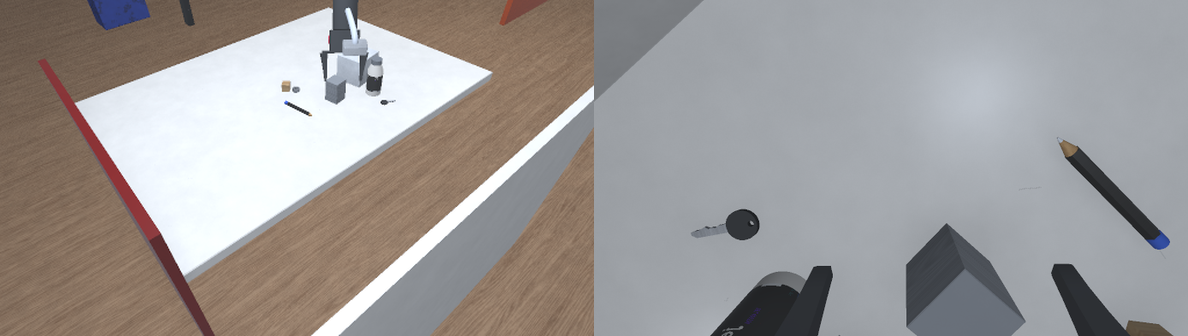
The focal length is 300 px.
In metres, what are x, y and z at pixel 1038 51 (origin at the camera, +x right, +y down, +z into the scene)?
(0.093, -0.073, 0.179)

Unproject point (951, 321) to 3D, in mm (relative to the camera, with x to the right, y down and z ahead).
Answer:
(30, 75, 142)

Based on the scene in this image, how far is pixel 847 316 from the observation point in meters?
0.214

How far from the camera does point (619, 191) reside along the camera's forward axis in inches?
8.15

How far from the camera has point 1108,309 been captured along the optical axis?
0.204 meters

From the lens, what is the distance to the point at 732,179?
0.202 metres

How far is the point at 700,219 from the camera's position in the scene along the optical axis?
0.208m

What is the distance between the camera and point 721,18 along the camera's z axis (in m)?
0.186

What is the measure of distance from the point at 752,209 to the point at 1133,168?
25.7 centimetres

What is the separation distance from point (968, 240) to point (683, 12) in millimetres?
676

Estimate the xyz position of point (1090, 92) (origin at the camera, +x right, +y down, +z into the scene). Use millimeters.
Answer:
(128, -48, 181)

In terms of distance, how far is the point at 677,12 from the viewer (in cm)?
57.8

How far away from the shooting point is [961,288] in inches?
5.48

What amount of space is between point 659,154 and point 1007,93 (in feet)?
0.744

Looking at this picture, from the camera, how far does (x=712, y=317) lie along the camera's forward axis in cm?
21.9

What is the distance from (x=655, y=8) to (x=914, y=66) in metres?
0.585

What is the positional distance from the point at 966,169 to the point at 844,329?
0.472ft
